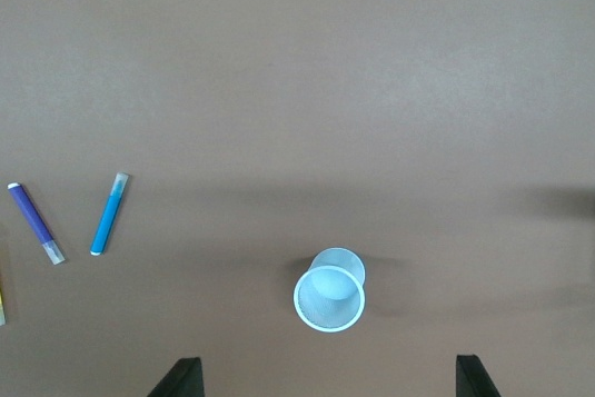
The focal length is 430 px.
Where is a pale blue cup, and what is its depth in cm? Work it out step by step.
Position in the image: (329, 297)
Edges: (329, 248), (329, 331)
Size in pixels = 331 - 248 = 83 px
Real size: about 11.8 cm
Depth = focal length * real size / size in pixels = 430 * 11.8 / 83 = 61.1 cm
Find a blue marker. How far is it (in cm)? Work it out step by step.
Position in the image: (119, 184)
Edges: (95, 254), (123, 173)
Size in pixels = sqrt((123 - 95)^2 + (254 - 173)^2) = 86 px
Real size: about 13.1 cm
Depth = focal length * real size / size in pixels = 430 * 13.1 / 86 = 65.5 cm
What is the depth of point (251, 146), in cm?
60.9
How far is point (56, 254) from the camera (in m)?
0.644
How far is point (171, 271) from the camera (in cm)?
65.0
